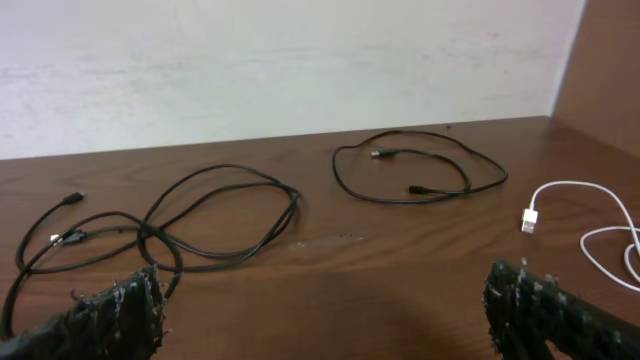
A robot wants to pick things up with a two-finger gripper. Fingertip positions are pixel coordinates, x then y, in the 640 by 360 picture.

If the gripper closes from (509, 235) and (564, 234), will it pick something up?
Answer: No

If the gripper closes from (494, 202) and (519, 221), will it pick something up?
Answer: No

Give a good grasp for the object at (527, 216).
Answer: [[510, 218], [545, 230]]

